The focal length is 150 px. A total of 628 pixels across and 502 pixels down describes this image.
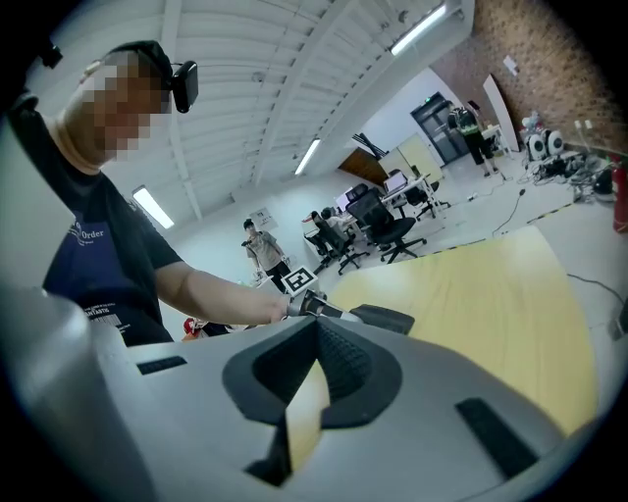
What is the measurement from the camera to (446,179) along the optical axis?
3279 millimetres

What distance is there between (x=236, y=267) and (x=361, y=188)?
109.55 inches

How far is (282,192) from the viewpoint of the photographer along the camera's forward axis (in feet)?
12.517

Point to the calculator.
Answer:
(385, 319)

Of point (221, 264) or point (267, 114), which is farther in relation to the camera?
point (221, 264)

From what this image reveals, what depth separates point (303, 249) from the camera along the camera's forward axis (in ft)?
12.072

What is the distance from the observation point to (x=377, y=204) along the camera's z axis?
182.8 cm

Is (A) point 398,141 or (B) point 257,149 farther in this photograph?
(A) point 398,141

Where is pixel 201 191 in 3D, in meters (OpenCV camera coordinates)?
(-2.227, -1.094, 2.354)

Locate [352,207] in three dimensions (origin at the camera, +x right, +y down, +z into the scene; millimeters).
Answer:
(481, -532, 1873)

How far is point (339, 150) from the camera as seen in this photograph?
3803 mm

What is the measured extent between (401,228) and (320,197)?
11.026ft

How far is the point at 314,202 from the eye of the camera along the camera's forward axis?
4265 millimetres

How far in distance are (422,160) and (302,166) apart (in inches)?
150.42

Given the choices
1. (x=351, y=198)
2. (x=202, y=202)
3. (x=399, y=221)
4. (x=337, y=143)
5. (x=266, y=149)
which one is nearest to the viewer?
(x=399, y=221)

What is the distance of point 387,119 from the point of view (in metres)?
4.716

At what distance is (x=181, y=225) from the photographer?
8.167 ft

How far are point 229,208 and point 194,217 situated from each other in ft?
2.631
